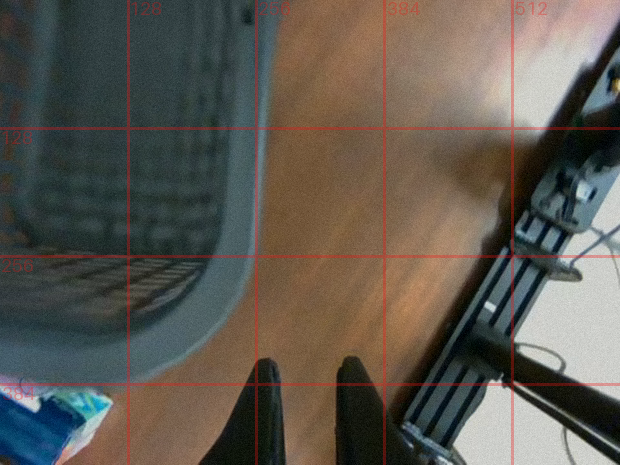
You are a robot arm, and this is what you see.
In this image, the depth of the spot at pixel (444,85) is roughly 45 centimetres.
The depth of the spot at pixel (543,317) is 44 centimetres.
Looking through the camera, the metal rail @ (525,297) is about 42 centimetres away.
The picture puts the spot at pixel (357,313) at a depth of 44 centimetres.
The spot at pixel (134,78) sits 44 centimetres from the camera.
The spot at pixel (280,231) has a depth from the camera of 45 centimetres.
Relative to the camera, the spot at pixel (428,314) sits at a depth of 44 centimetres.
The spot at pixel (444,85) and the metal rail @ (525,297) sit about 24 centimetres from each other.
